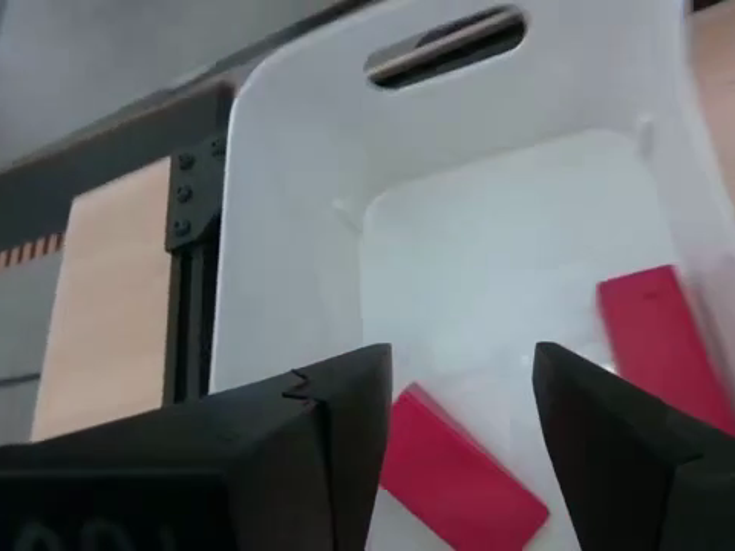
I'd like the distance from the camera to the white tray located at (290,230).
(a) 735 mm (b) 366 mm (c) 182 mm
c
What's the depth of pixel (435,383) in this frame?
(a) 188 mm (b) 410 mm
a
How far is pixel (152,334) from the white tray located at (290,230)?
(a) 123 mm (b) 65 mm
a
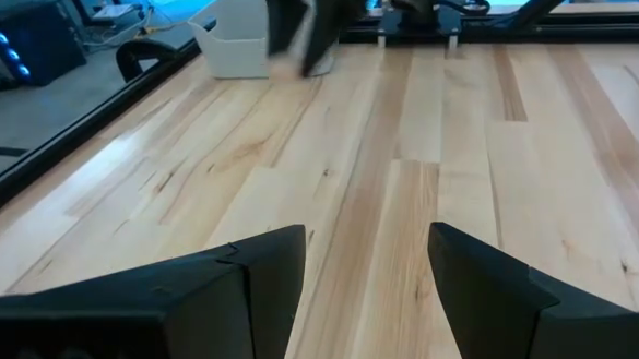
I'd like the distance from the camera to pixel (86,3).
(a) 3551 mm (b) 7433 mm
a
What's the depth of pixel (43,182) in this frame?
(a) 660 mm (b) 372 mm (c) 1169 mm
b
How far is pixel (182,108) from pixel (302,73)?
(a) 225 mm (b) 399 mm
a
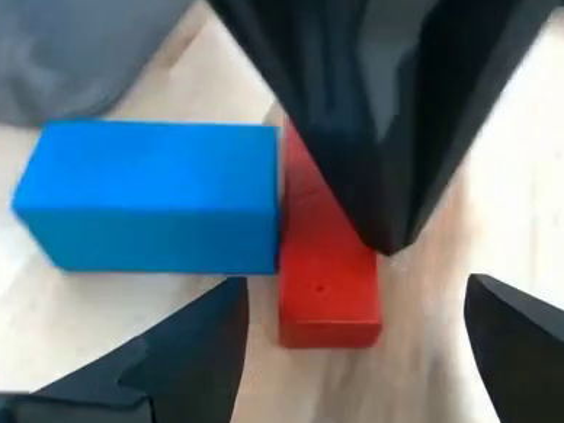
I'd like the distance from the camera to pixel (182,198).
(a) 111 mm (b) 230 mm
a
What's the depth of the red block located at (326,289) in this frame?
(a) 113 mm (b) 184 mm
a
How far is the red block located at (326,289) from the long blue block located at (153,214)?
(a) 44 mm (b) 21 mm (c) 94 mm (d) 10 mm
a
